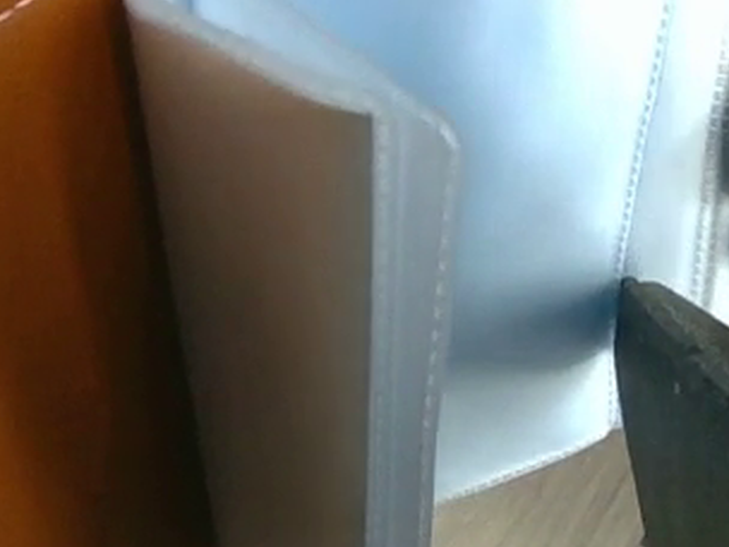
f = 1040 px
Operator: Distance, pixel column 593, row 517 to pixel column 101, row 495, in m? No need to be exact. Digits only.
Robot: 0.37
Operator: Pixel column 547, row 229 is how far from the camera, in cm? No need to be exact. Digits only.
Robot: 13
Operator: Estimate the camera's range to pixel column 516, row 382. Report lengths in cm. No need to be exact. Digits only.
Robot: 14
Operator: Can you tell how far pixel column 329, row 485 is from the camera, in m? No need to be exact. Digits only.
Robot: 0.09
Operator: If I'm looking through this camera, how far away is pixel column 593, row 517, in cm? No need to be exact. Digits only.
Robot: 43
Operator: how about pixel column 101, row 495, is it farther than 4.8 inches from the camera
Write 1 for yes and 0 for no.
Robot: 0
